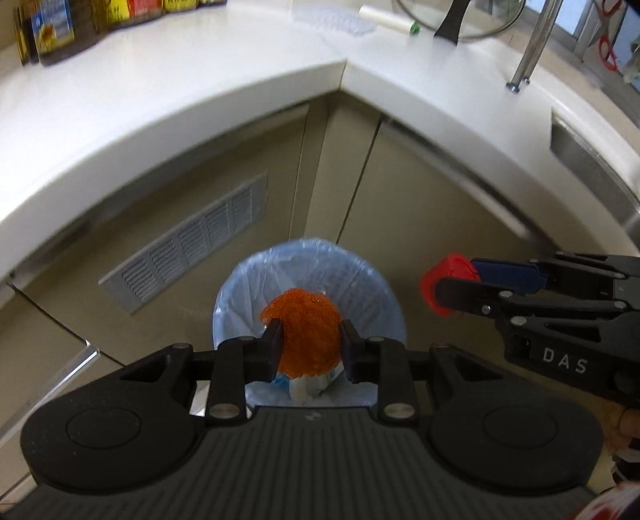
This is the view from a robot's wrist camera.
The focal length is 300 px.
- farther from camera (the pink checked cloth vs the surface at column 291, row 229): pink checked cloth not visible
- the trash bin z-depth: 40.8 cm
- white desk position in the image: column 200, row 80
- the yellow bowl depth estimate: not in frame
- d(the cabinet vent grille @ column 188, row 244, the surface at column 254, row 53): 21.7 cm
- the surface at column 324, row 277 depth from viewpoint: 44.6 cm
